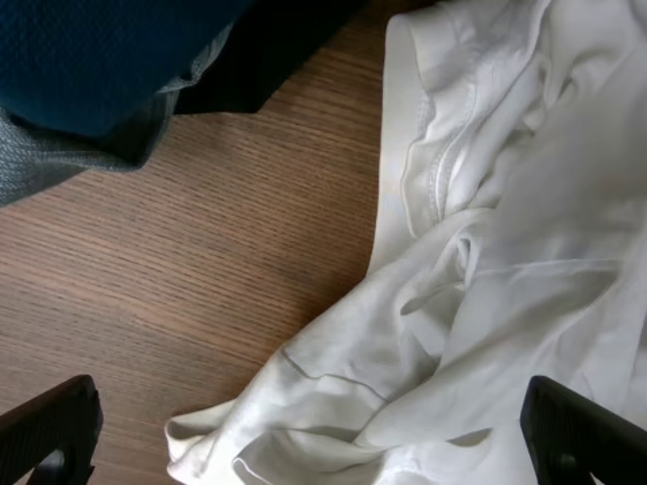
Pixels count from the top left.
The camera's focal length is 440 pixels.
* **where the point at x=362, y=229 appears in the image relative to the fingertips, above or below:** Above.
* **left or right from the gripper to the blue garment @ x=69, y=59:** Left.
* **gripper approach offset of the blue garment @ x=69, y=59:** 1.6 centimeters.
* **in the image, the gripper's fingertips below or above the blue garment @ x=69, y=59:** Below.
